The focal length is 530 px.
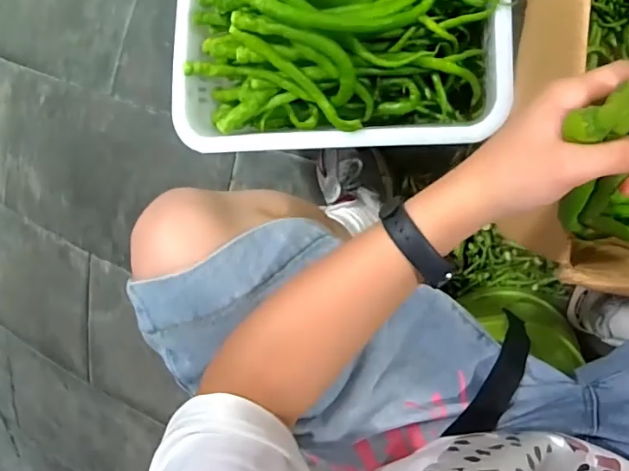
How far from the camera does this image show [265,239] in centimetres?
38.8

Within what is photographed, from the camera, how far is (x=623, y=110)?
218 mm

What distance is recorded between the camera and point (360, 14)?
1.600 ft

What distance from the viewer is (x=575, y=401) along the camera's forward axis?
0.44 meters

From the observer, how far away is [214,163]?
884 millimetres

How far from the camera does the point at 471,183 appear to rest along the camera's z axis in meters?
0.27

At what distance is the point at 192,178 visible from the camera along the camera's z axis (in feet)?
2.92

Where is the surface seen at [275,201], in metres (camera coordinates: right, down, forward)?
(-0.033, -0.027, 0.443)

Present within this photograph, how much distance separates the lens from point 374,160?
2.521ft

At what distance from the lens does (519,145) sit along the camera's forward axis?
257 mm

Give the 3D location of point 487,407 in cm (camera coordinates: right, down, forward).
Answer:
(14.3, 15.8, 44.3)

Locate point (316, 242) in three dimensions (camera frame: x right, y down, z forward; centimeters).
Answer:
(0.2, 0.6, 41.6)
